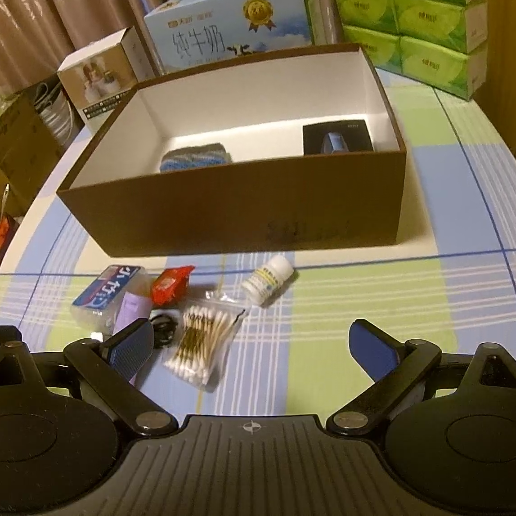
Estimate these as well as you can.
On the image's horizontal axis, does the tissue pack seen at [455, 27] fall left or right of the small white pill bottle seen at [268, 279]?
Answer:
right
So in this shot, is the brown cardboard box seen at [280, 198] right or left of the tissue pack?
Answer:
left
Tell me whether the small white pill bottle needs to go down or up in the image to reach the tissue pack.
Answer:
up
Is the width of the small white pill bottle under 54 mm? Return a boolean.
Answer:
true
In the image, is the brown cardboard box seen at [280, 198] up or down from the tissue pack?
Answer:
down
